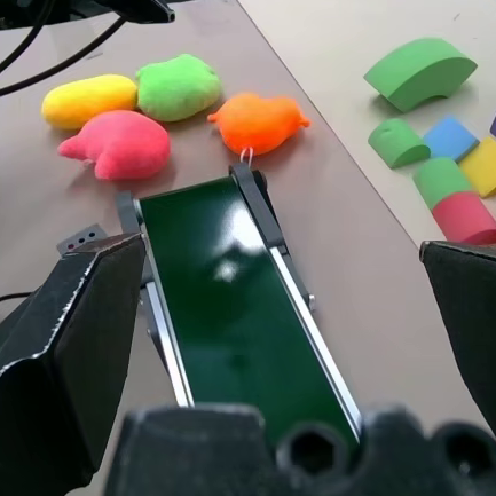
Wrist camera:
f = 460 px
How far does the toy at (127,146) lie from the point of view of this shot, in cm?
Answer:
Somewhere near 42.0 centimeters.
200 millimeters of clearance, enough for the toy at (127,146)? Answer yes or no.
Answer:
Yes
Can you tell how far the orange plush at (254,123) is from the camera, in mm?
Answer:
Estimated at 452 millimeters.
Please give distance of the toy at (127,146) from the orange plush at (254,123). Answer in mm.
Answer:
Somewhere around 125 millimeters.
